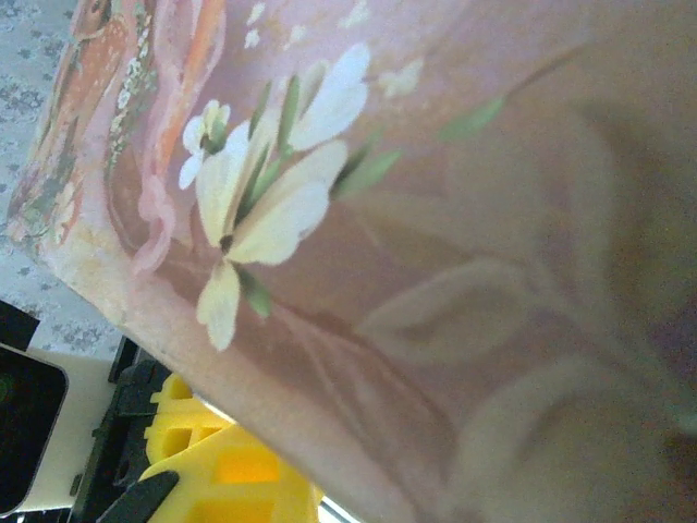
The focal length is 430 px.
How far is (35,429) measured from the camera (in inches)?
5.59

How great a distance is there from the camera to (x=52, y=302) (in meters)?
0.610

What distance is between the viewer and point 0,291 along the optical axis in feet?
1.872

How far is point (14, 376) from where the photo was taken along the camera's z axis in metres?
0.142

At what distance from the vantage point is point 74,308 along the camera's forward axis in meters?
0.629

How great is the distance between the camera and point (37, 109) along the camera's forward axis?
58.2cm
